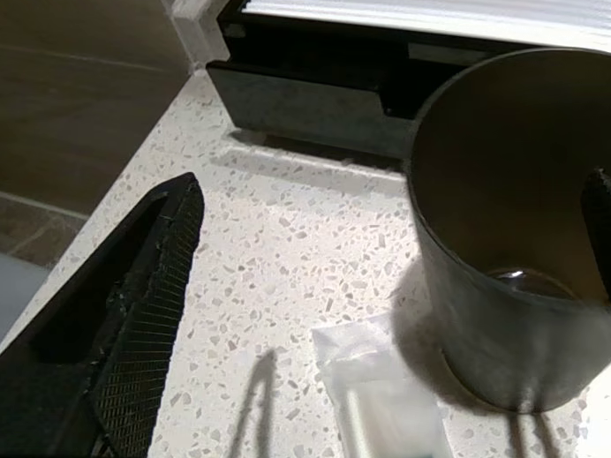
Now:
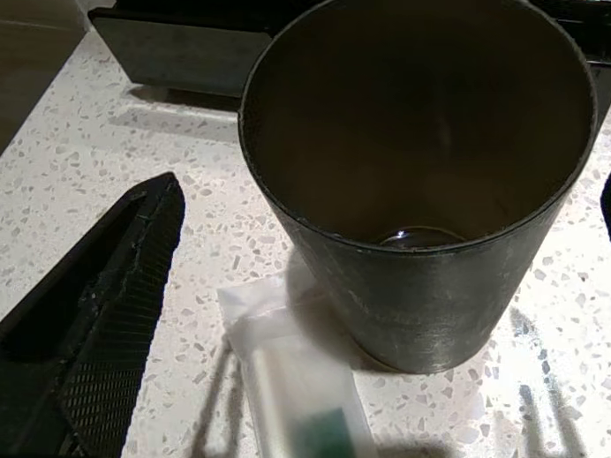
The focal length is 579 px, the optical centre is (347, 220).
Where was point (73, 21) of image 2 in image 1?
[180, 66]
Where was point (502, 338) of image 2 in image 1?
[592, 400]
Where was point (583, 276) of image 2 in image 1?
out of view
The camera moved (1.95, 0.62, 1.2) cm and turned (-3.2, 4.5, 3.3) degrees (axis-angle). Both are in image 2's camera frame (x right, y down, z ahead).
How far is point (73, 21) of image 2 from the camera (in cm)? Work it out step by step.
In image 1: (180, 66)
Lens distortion: small
With the camera's turn undone = (180, 66) rotated by (3.2, -4.5, -3.3) degrees = (116, 38)
Shift in x = 116 − 73 = 43 px
Pixels from centre = 116 − 347 = -231 px
Depth = (focal length × move right − pixels from centre × move ahead) ÷ shift = (579 × 1.95 − (-231) × 1.2) ÷ 43 = (1129.05 − (-277.2)) ÷ 43 = 1406.25 ÷ 43 = 32.7 cm
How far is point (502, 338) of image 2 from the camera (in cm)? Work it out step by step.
In image 1: (592, 400)
Lens distortion: small
With the camera's turn undone = (592, 400) rotated by (3.2, -4.5, -3.3) degrees = (545, 348)
Shift in x = 545 − 502 = 43 px
Pixels from centre = 545 − 347 = 198 px
Depth = (focal length × move right − pixels from centre × move ahead) ÷ shift = (579 × 1.95 − 198 × 1.2) ÷ 43 = (1129.05 − 237.6) ÷ 43 = 891.45 ÷ 43 = 20.7 cm
